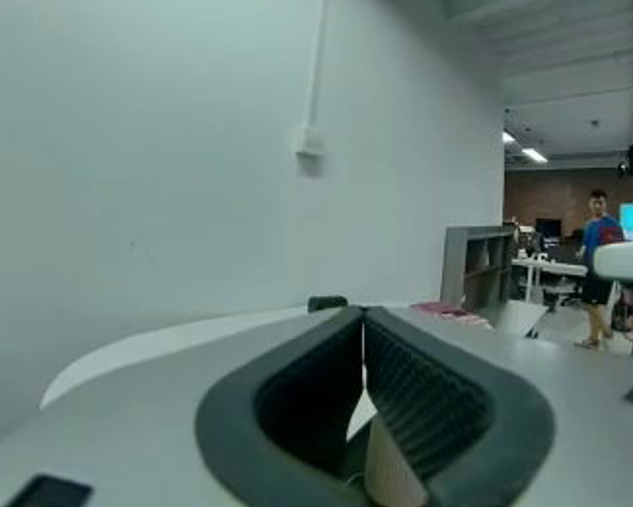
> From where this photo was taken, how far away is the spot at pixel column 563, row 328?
312.0 centimeters or so.
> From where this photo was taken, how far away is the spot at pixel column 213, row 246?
88.0 centimeters or so.
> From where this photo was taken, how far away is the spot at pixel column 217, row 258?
89.6 centimeters or so.
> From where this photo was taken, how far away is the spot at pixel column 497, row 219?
213.4 centimeters or so.
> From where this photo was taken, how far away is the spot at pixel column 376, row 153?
119.1 centimeters or so.
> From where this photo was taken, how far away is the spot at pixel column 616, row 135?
315.0 centimeters or so.
